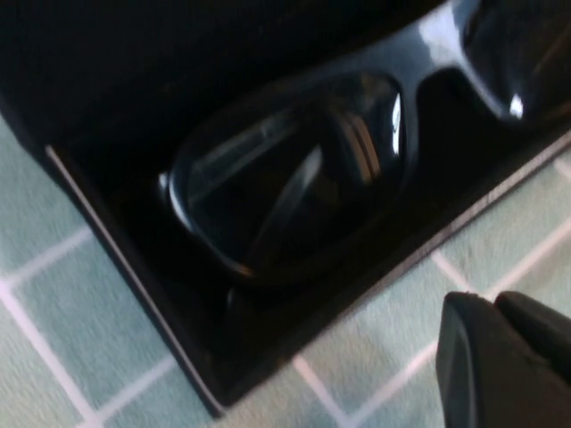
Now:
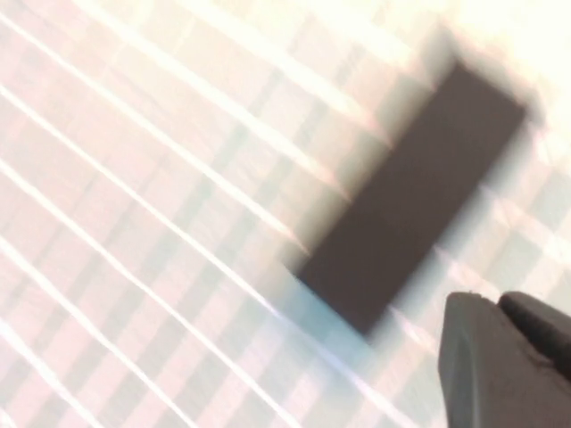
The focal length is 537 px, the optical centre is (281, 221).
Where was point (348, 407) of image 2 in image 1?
out of view
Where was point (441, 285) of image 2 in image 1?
[384, 311]
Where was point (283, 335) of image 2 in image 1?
out of view
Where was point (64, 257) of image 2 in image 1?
out of view
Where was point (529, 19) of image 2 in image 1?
out of view
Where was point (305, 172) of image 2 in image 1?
out of view
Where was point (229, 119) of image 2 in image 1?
out of view
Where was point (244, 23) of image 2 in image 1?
out of view
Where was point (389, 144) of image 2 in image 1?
out of view
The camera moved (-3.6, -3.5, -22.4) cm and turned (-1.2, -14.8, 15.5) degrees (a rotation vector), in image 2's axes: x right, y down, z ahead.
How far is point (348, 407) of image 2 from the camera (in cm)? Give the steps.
In image 1: out of view, so can't triangulate
Estimated depth: about 36.4 cm
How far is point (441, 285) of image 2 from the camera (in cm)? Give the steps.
In image 1: (384, 311)
Lens distortion: small
With the camera's turn undone = (384, 311) rotated by (1.2, 14.8, -15.5) degrees = (558, 254)
Disparity in x = 558 - 441 = 117 px
Pixels from centre = 558 - 281 = 277 px
Depth = (focal length * move right - pixels from centre * move ahead) / disparity = (537 * (-3.6) - 277 * (-22.4)) / 117 = (-1933.2 - (-6204.8)) / 117 = 4271.6 / 117 = 36.5 cm
